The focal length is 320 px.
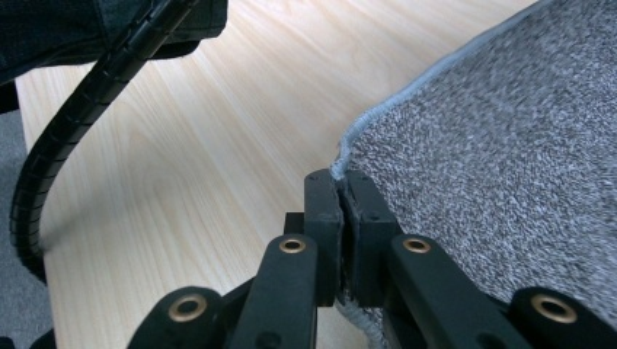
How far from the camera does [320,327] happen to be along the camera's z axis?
0.478 feet

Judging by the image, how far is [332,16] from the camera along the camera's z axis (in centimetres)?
28.9

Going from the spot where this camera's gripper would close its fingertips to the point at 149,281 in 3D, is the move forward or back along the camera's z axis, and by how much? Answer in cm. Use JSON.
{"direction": "forward", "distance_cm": 5.4}

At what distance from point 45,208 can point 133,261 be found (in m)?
0.080

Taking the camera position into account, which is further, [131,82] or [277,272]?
[131,82]

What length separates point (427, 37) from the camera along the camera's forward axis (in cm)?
26.0

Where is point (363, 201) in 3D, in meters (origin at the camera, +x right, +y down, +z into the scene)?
(0.015, 0.008, 0.089)

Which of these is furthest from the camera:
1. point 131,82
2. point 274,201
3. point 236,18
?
point 236,18

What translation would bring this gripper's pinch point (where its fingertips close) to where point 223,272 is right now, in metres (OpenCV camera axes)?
(-0.053, 0.045, 0.052)

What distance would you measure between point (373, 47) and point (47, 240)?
0.865 ft

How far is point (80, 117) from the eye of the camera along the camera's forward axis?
0.391 ft

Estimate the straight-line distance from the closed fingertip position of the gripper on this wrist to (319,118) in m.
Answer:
0.117

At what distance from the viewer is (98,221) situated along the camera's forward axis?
0.623 feet

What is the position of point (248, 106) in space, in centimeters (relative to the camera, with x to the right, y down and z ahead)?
(-4.4, -5.0, 23.3)

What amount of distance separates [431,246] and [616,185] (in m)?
0.157

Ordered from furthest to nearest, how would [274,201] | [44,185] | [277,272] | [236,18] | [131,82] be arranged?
[236,18] > [131,82] > [274,201] > [44,185] > [277,272]

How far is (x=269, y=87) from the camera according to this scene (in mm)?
243

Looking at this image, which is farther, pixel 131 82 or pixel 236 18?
pixel 236 18

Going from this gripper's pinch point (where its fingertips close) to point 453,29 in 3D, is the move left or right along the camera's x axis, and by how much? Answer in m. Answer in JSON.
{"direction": "right", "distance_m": 0.112}

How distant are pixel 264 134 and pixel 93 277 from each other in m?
0.128

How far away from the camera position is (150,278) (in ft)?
0.548

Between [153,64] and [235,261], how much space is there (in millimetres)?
202

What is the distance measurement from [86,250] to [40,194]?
4.9 cm

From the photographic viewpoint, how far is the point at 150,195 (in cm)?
19.7

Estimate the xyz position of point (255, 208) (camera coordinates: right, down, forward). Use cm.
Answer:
(-3.1, 2.0, 18.4)

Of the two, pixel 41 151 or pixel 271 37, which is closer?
pixel 41 151

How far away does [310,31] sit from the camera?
28.0 cm
